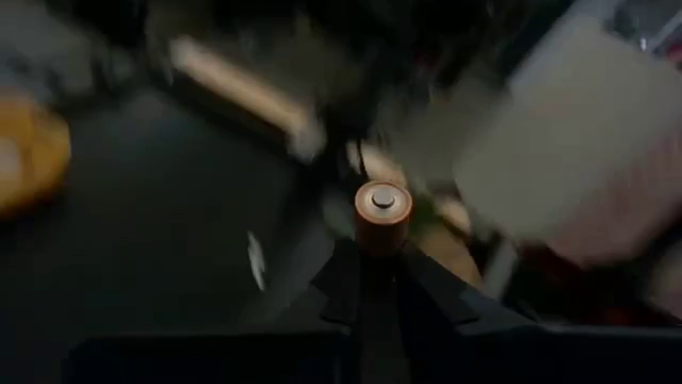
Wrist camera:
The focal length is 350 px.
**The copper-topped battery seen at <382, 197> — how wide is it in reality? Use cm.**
1.3cm.

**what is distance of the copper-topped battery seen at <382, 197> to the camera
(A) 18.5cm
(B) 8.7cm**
B

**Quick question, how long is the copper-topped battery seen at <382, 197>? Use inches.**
0.8in.

